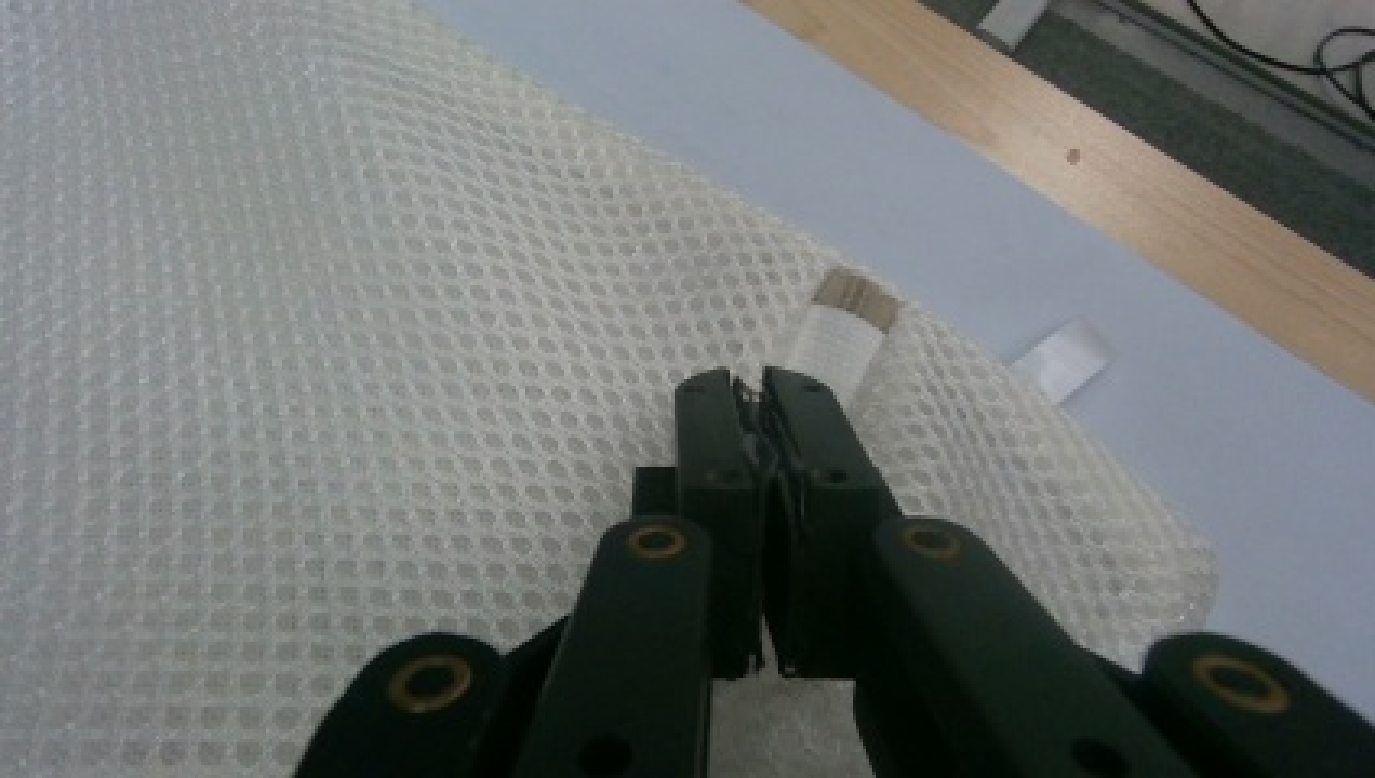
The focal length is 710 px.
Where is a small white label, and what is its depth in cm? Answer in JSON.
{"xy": [1062, 361], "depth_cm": 13.0}
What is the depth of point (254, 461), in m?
0.085
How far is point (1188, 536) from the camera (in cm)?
9.1
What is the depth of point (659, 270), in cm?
10.7
